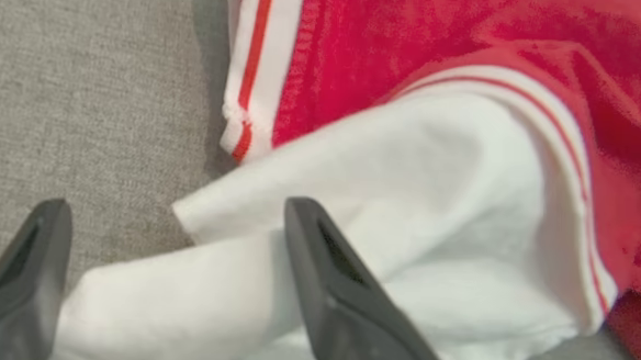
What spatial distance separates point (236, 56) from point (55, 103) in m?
0.050

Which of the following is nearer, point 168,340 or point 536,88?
point 168,340

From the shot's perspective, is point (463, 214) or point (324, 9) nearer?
point (463, 214)

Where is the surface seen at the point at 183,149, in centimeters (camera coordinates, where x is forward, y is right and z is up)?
(14.6, -3.7, 0.8)

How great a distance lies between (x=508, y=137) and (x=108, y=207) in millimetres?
91

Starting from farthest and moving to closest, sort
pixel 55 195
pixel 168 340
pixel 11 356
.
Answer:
1. pixel 55 195
2. pixel 168 340
3. pixel 11 356

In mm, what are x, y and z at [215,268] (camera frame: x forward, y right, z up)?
(104, -20, -17)

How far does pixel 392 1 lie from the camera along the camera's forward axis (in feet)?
0.490

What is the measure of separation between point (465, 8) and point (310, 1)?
0.140ft

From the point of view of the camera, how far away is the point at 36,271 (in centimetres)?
7.5

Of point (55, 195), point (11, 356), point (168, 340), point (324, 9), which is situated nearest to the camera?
point (11, 356)

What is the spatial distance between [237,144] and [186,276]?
0.161 feet

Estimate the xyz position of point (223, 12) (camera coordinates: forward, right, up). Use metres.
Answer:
(0.174, -0.031, 0.055)

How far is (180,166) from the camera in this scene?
14.4 cm

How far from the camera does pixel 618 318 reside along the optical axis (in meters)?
0.204

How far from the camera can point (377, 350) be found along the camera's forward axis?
0.239ft

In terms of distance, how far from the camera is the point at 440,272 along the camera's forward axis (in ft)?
0.437

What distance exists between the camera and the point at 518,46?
14.6 centimetres

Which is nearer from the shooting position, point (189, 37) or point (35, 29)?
point (35, 29)

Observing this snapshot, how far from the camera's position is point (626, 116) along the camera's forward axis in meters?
0.152

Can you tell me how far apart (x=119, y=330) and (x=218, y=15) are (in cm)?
11.2

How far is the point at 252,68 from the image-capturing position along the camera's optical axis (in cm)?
14.2

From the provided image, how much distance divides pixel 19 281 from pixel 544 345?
13.1 centimetres
